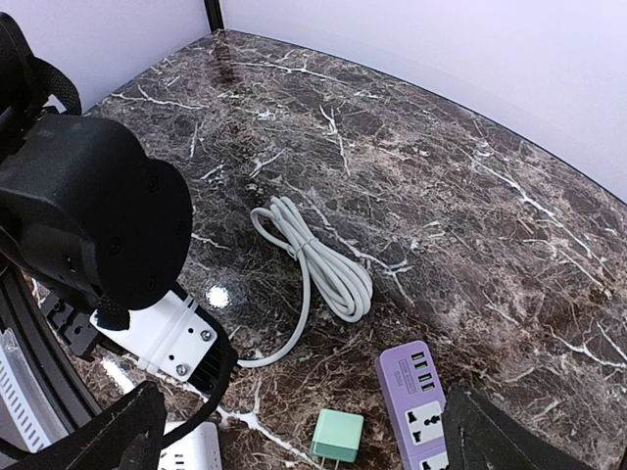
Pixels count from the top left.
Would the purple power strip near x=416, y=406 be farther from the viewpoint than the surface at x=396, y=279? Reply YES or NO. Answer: NO
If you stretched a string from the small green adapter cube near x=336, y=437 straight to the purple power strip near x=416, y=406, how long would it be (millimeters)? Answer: 76 mm
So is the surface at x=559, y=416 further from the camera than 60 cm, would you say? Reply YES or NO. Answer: NO
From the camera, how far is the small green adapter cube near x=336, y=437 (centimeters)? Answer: 25.5 cm
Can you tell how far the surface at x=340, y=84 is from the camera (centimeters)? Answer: 57.8 cm
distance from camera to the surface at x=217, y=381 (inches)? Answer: 7.0 in
